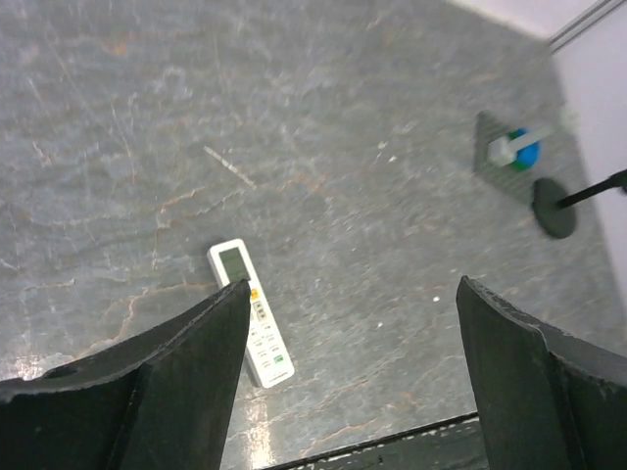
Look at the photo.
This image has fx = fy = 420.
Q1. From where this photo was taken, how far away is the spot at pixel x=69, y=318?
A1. 383 millimetres

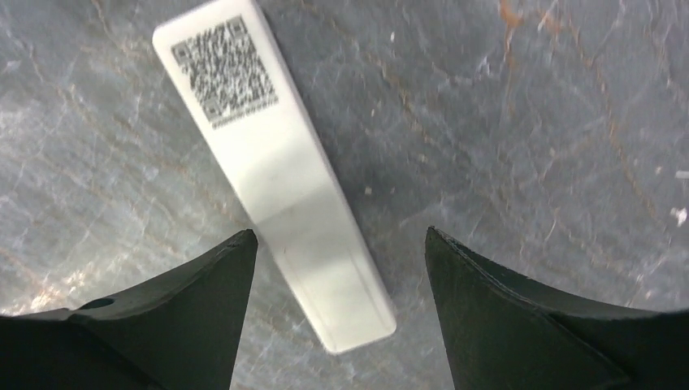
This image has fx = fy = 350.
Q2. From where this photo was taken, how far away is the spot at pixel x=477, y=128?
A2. 149 millimetres

